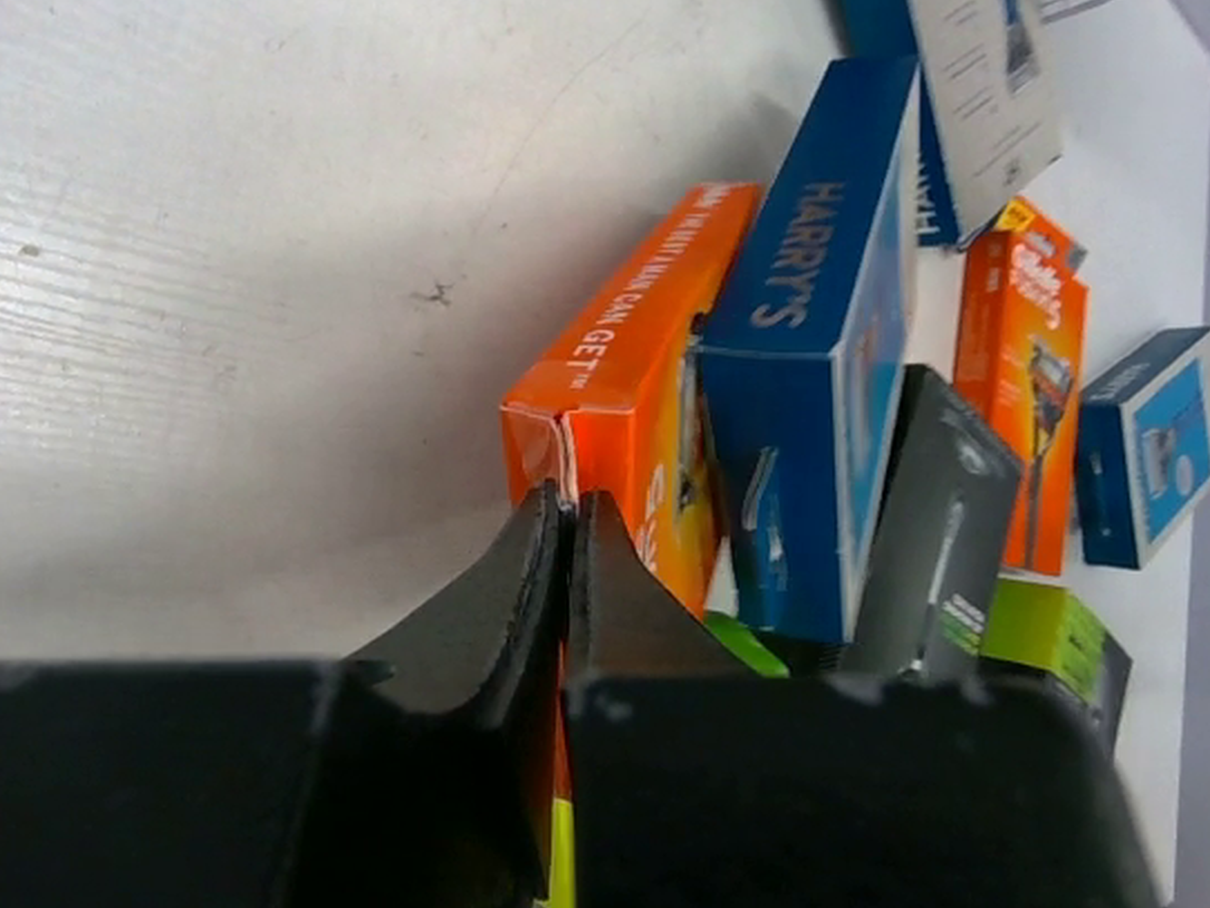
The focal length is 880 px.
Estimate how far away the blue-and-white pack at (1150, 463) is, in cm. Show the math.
Physical span ≈ 13.8 cm
Opposite edges: (1138, 348), (1160, 545)
Apparent span = √((1160 − 1138)² + (545 − 348)²) = 198 px
Distance from the camera = focal length × physical span / apparent span = 880 × 13.8 / 198 = 61.3 cm
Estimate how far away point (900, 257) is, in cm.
27.7
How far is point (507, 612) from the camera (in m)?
0.09
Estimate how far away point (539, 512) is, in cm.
12.8
